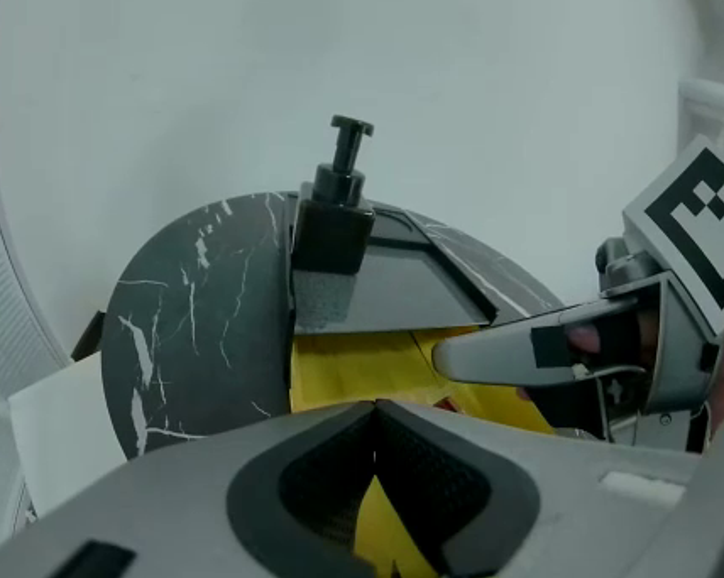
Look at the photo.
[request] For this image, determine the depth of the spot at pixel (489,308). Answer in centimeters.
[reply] 25.4 cm.
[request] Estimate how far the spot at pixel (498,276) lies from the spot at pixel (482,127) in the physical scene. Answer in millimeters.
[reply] 542 mm.
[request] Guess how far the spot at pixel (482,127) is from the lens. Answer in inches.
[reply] 27.4 in.
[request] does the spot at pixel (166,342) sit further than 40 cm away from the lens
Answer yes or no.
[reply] No.
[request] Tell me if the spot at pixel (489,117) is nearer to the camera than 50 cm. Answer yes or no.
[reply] No.
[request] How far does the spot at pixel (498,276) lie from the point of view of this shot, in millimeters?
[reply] 530 mm.
